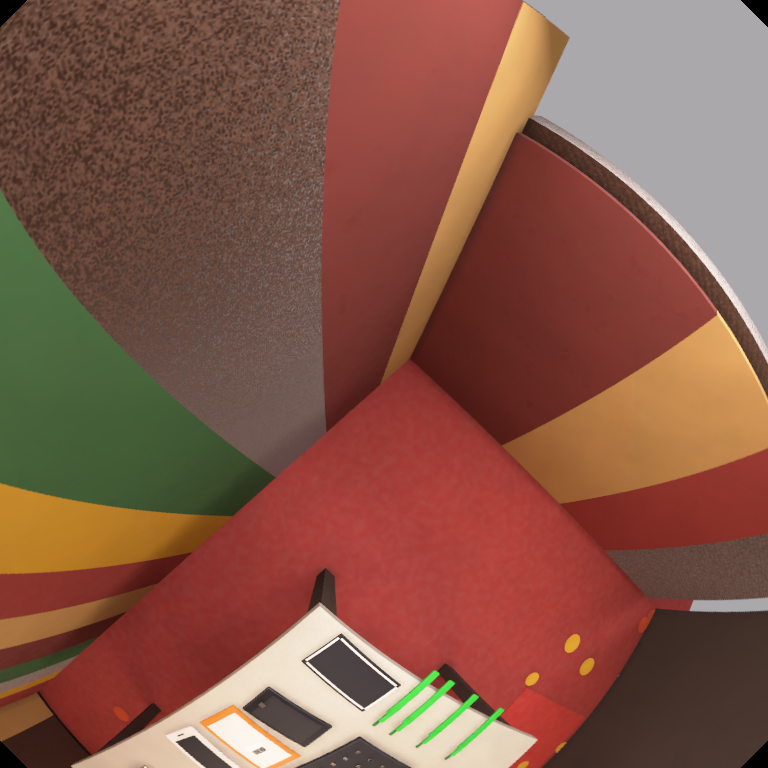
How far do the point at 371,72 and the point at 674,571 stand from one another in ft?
7.39

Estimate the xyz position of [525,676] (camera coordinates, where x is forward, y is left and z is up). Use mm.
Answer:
(1090, -787, -1627)

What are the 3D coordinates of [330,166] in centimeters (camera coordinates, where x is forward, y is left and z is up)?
(33.4, 6.8, 27.8)

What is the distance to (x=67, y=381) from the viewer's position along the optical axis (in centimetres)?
22.9

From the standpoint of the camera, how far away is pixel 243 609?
1.10 metres

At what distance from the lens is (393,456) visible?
152.3 centimetres

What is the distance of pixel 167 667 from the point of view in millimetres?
851

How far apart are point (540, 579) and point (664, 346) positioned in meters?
1.38

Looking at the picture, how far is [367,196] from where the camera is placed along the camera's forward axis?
0.44 metres

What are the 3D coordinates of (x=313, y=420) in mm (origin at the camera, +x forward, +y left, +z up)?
(1147, 261, -135)

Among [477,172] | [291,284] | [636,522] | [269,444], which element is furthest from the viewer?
[636,522]

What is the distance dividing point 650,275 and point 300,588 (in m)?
1.72

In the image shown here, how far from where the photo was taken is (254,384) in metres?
0.61

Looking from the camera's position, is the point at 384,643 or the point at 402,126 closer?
the point at 402,126

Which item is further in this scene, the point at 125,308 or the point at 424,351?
the point at 424,351

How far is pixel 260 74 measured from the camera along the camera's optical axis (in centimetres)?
16.9

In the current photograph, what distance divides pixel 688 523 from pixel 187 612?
7.592 feet

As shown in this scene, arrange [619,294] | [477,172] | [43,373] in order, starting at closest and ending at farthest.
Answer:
[43,373]
[477,172]
[619,294]

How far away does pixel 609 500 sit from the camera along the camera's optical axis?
115.7 centimetres

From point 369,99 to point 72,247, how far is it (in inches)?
14.11

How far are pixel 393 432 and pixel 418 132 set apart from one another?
53.12 inches

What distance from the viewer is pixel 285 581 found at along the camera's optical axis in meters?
1.20

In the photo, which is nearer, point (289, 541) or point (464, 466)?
point (289, 541)
